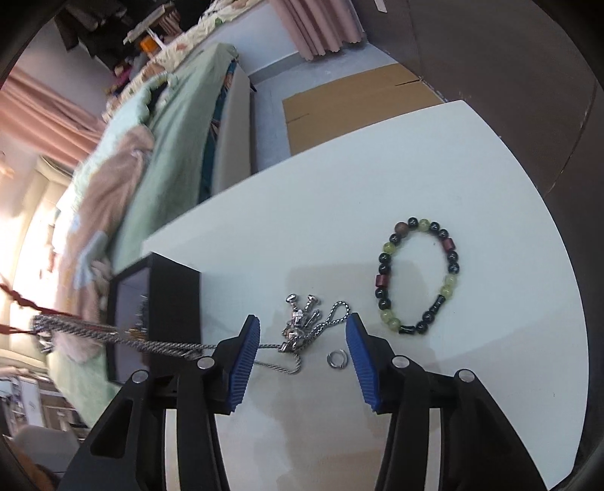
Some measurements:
**Question:** The black box at (174, 302) closer than 0.1 m to the lens?
Options: Yes | No
**Answer:** No

**Question:** Estimate the camera's range to the spot at (297, 268).
Options: 0.347 m | 0.705 m | 0.084 m | 0.171 m
**Answer:** 0.171 m

**Question:** Depth reading at the spot at (486, 364)?
Options: 0.067 m | 0.095 m
**Answer:** 0.095 m

**Question:** Compute the norm of the vector from the spot at (140, 305) to the black box at (174, 302).
Options: 0.051 m | 0.102 m
**Answer:** 0.102 m

